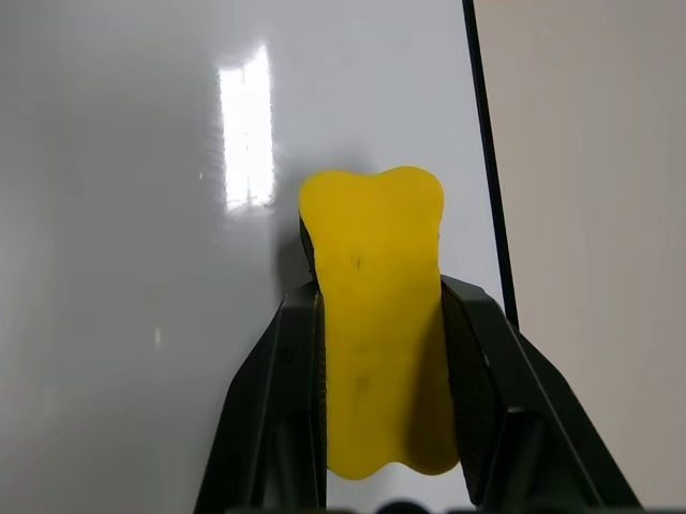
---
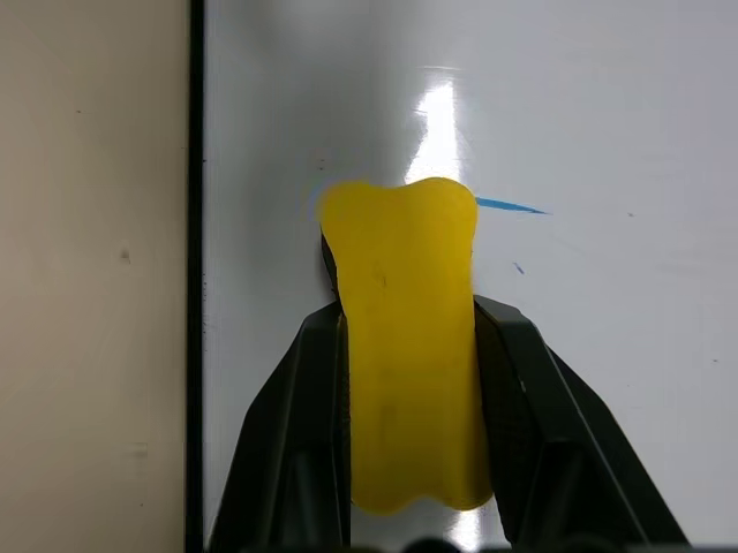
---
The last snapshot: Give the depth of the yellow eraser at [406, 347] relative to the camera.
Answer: 8.4 cm
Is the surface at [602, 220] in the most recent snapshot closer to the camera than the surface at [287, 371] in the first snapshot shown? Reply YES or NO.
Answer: NO
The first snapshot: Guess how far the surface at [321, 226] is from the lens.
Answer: 9.2 cm
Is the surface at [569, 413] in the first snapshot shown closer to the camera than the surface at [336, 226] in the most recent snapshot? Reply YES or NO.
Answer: YES
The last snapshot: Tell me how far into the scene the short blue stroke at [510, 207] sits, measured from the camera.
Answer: 12.4 cm
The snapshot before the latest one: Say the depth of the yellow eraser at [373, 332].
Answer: 8.6 cm
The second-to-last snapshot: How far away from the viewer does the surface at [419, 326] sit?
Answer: 8.7 cm
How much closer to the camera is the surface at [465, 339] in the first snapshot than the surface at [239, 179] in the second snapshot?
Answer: 4.3 cm
